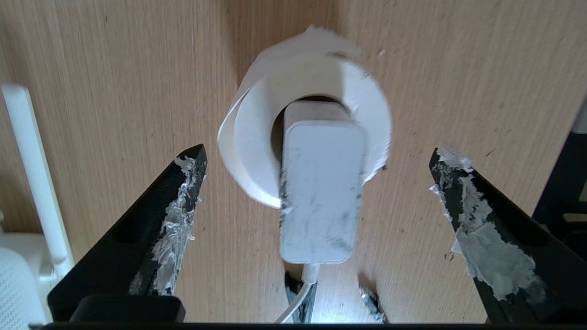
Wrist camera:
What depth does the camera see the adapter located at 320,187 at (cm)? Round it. 12
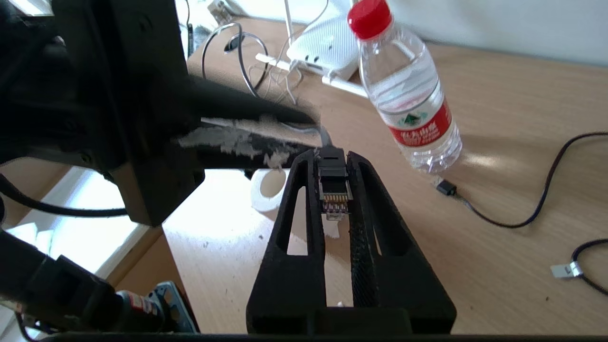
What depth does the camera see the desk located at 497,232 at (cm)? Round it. 29
